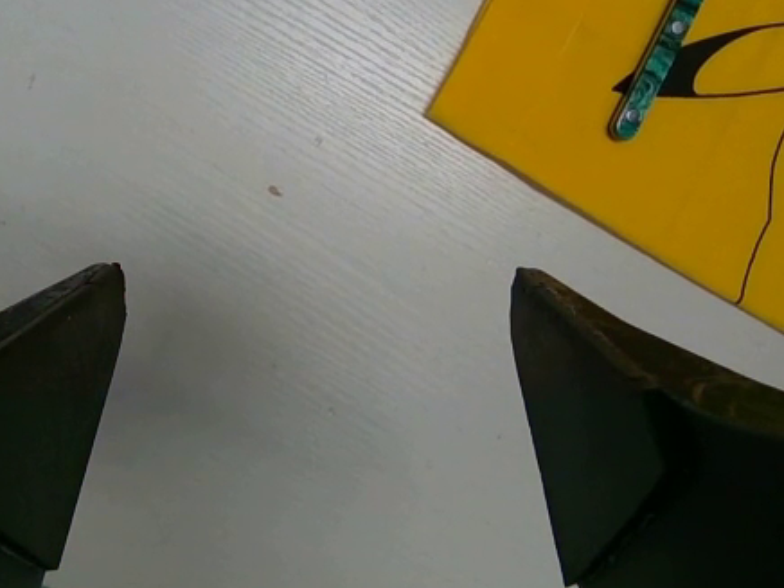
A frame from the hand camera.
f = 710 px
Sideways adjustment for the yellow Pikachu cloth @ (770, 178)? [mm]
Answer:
215 mm to the right.
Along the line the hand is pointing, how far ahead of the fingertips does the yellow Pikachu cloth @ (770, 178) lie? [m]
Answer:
0.146 m.
